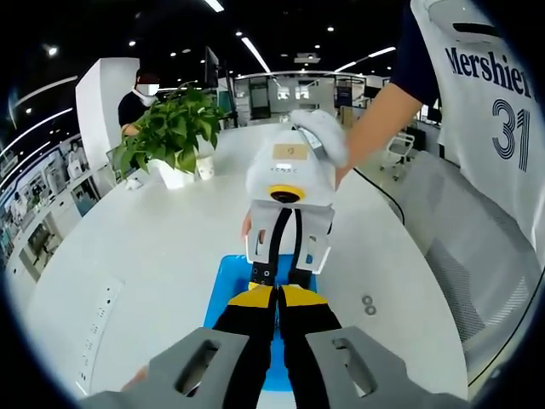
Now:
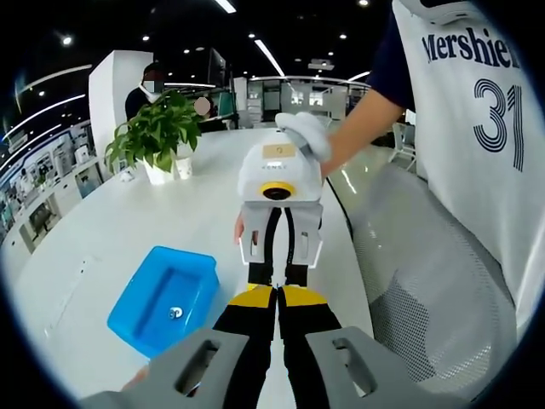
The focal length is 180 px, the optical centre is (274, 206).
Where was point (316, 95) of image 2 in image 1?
[302, 89]
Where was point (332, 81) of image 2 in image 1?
[318, 73]
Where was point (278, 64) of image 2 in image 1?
[264, 60]
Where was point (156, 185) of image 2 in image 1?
[173, 189]
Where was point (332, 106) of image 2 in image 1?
[319, 98]
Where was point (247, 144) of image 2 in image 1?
[257, 140]
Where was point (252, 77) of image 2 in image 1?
[238, 76]
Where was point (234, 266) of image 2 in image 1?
hidden
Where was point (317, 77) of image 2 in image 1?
[303, 70]
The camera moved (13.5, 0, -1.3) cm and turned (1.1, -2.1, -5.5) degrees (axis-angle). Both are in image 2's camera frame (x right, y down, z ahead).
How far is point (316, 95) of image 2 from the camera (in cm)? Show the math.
Match in image 1: (302, 89)
Lens distortion: too large to triangulate
Depth by eye ≈ 476.2 cm
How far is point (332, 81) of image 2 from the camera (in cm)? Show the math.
Match in image 1: (318, 73)
Lens distortion: too large to triangulate
Depth by eye ≈ 443.0 cm
